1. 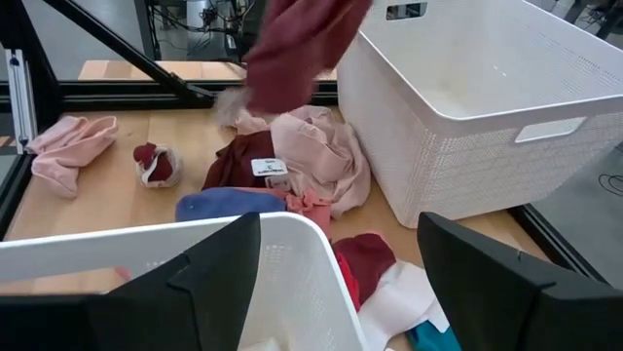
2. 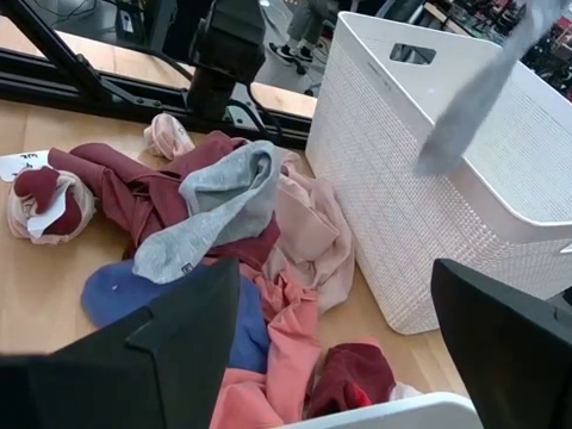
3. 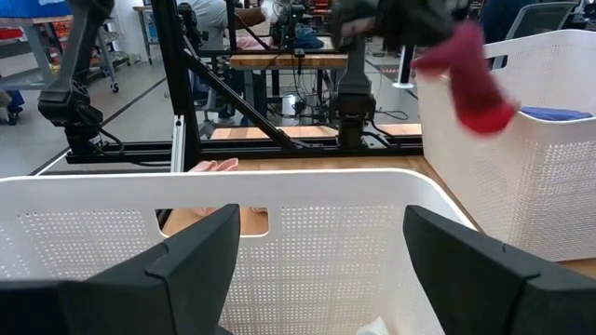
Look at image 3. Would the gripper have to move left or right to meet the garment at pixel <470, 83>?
right
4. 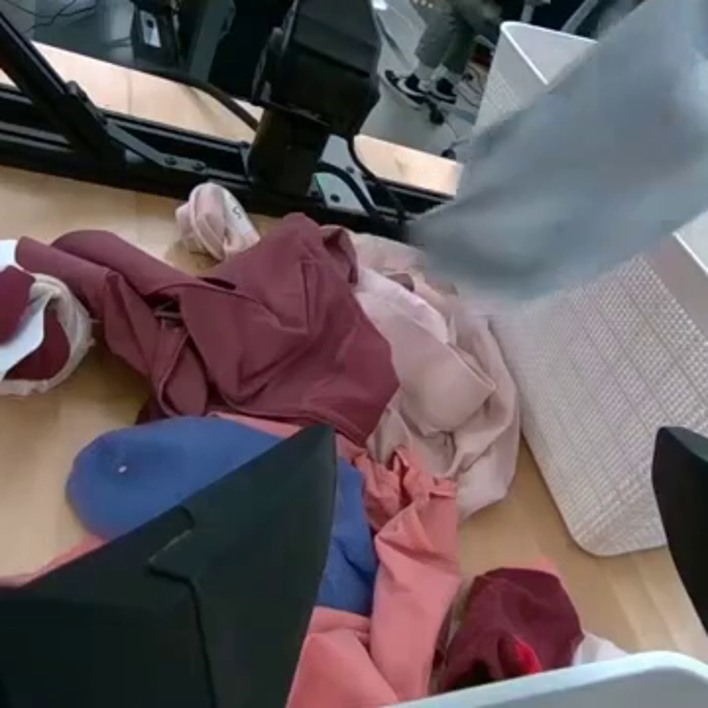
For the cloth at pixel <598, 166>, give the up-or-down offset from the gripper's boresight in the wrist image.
up 3.7 centimeters
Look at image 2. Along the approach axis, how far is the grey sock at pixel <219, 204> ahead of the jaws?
23.0 centimeters
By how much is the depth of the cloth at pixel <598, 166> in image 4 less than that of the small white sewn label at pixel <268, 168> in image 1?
20.8 centimeters
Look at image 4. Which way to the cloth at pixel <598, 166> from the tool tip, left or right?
right
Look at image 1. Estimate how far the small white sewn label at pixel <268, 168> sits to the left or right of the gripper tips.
left 7.2 centimeters
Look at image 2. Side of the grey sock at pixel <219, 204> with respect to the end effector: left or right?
left
